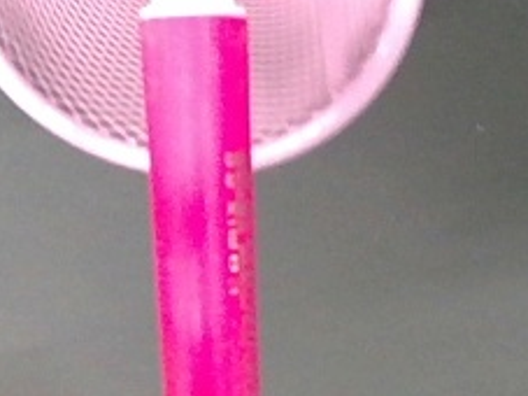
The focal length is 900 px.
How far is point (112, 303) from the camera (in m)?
0.352
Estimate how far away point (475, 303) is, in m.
0.355
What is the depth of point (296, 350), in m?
0.373
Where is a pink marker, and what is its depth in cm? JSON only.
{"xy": [194, 26], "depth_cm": 12.3}
